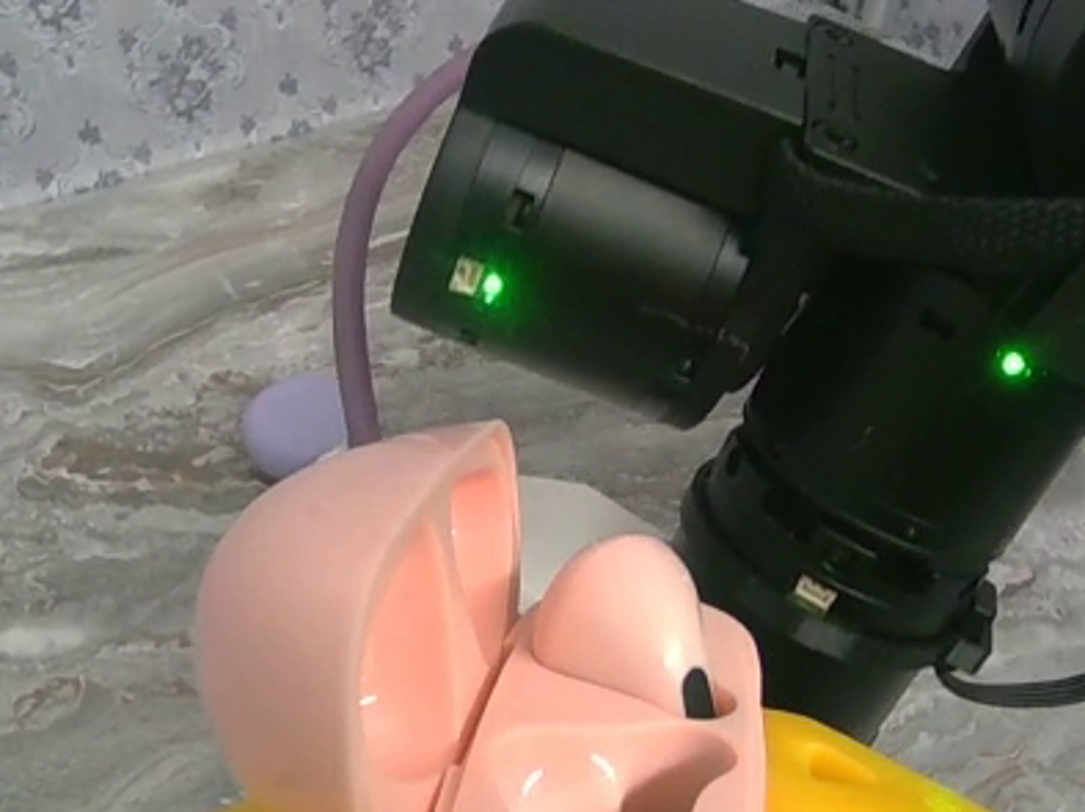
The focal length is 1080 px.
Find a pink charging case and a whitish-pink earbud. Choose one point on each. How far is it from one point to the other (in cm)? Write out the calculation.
Pink charging case: pixel (392, 719), depth ≈ 6.7 cm
Whitish-pink earbud: pixel (618, 617), depth ≈ 8.1 cm
Gap in the image plane ≈ 1.5 cm
Depth gap = 8.1 − 6.7 = 1.4 cm
Straight-line distance = √(gap in the image plane² + depth gap²) = √(1.5² + 1.4²) = 2.1 cm
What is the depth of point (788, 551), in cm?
19.5
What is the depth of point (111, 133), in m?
0.587
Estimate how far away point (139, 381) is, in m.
0.455
